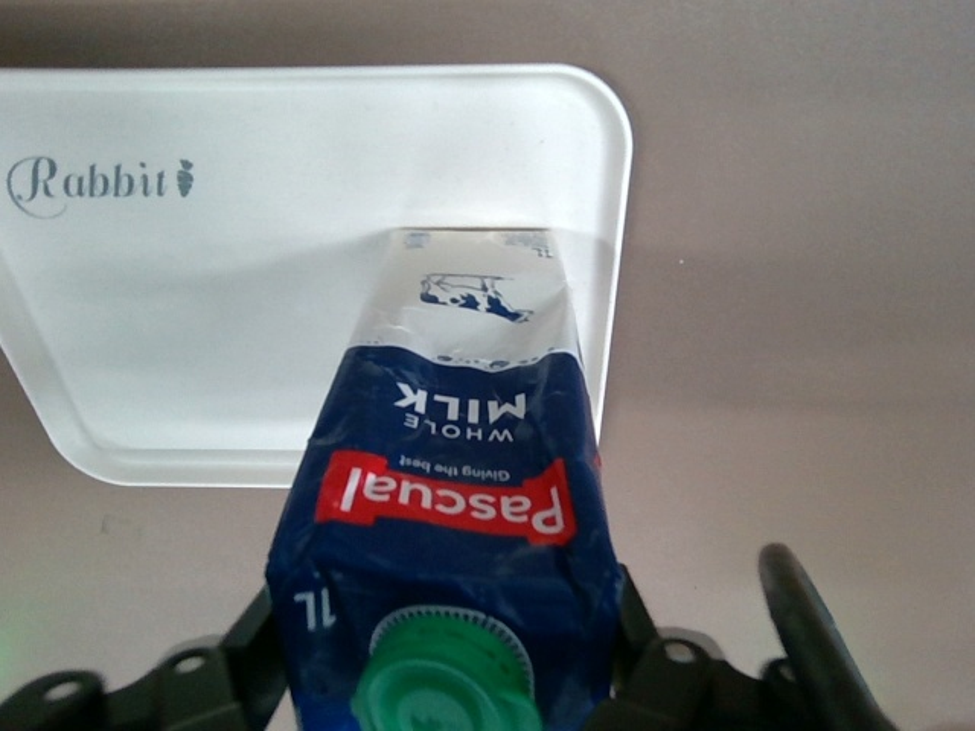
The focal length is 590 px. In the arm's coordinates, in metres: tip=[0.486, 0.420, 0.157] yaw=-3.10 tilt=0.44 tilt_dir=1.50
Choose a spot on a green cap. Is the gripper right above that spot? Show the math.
Green cap: at (442, 670)
Where the gripper would land: (481, 325)
Error right in the picture: about 0.003 m
Error up in the picture: about 0.035 m (measured in the arm's xy plane; from this camera angle, the point appears below the landing spot)
Picture right, in the arm's axes = (cos(yaw), sin(yaw)) = (cos(-3.10), sin(-3.10)) = (-0.999, -0.042)
Picture up, in the arm's axes = (-sin(yaw), cos(yaw)) = (0.042, -0.999)
Move = error right * picture right + error up * picture up = 0.003 * (-0.999, -0.042) + 0.035 * (0.042, -0.999) = (-0.002, -0.035) m
New position = tip + move = (0.486, 0.420) + (-0.002, -0.035) = (0.484, 0.385) m
Distance to move = sqrt((-0.002)^2 + (-0.035)^2) = 0.035 m
Lined up (within 0.02 m)? 0.035 >= 0.02, so no
